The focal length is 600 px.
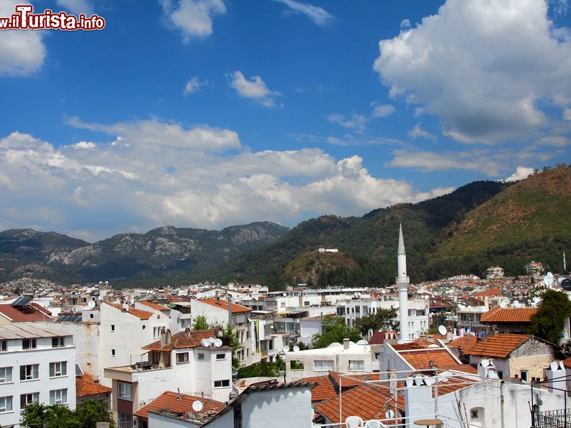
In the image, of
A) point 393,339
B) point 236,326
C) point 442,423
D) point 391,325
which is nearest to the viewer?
point 442,423

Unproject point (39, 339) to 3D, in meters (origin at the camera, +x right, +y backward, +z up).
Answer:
(-13.45, -33.01, -6.85)

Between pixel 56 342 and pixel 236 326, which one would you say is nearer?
pixel 56 342

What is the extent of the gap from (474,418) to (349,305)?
59.1 m

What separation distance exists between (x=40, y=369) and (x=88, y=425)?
19.0 ft

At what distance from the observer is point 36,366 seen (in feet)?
107

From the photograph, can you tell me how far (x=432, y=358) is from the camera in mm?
24305

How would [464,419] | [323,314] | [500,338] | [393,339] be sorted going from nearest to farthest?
[464,419] < [500,338] < [393,339] < [323,314]

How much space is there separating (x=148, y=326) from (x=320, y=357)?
45.4ft

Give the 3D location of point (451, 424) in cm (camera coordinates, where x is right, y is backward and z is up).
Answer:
(421, -1513, -533)

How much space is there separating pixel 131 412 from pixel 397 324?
131 ft

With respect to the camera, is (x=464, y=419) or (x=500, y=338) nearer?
(x=464, y=419)

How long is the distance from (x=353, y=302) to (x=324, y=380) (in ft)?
156

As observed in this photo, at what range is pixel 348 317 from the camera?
73.5 m

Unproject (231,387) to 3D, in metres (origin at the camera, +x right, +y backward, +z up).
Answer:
(-3.00, -33.45, -9.66)

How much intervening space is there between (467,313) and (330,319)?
15.2 meters

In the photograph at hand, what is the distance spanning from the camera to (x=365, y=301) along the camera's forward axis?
73.2m

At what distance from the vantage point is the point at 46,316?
50.4m

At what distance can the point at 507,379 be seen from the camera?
22178mm

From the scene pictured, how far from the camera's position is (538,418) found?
1416cm

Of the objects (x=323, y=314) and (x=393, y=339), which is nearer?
(x=393, y=339)

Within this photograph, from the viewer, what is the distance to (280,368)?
47.5 meters

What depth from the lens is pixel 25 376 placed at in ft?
105
